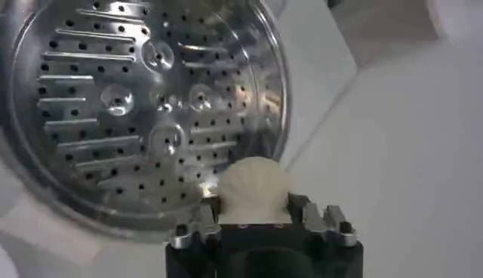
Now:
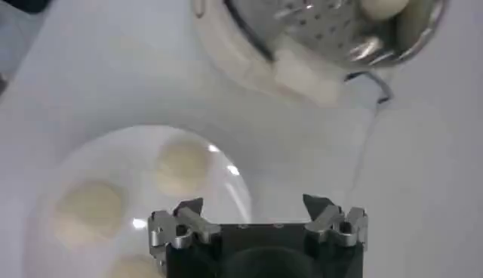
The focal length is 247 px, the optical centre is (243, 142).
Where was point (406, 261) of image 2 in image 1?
out of view
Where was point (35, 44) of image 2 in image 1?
out of view
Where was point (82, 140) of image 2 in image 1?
out of view
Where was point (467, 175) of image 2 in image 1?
out of view
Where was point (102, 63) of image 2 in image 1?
out of view
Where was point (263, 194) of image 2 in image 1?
out of view
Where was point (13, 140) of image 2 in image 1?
out of view
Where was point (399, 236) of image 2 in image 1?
out of view
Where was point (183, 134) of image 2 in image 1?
out of view
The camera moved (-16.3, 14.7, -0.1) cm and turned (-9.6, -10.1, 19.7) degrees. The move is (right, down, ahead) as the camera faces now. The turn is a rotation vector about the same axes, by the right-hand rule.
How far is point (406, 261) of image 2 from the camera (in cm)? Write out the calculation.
In image 1: out of view, so can't triangulate
Estimated depth ≈ 57.5 cm
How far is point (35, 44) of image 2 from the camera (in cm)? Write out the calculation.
In image 1: out of view, so can't triangulate
Estimated depth ≈ 32.3 cm
